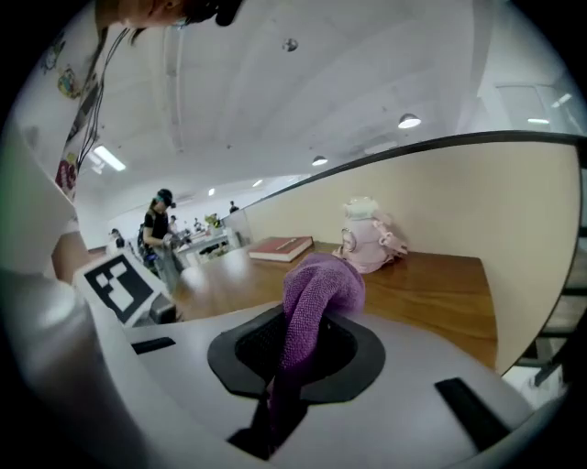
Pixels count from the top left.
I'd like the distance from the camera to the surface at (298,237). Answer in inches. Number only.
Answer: 23.8
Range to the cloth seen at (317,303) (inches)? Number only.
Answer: 3.1
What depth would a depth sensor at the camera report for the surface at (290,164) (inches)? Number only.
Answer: 204.0
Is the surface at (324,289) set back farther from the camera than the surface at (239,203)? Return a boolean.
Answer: False
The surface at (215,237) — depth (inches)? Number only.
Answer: 62.6
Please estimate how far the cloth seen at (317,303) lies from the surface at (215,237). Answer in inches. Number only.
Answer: 73.2
